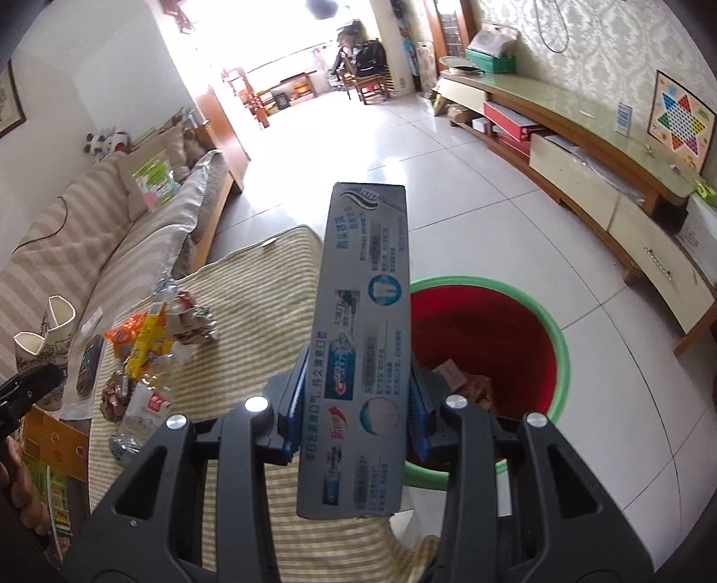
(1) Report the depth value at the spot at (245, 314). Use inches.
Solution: 14.2 inches
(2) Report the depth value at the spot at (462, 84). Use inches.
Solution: 45.7 inches
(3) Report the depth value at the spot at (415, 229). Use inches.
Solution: 40.9 inches
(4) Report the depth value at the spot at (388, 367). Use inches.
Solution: 3.7 inches
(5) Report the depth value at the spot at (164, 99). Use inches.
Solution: 48.4 inches
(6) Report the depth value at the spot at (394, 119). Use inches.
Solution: 76.9 inches
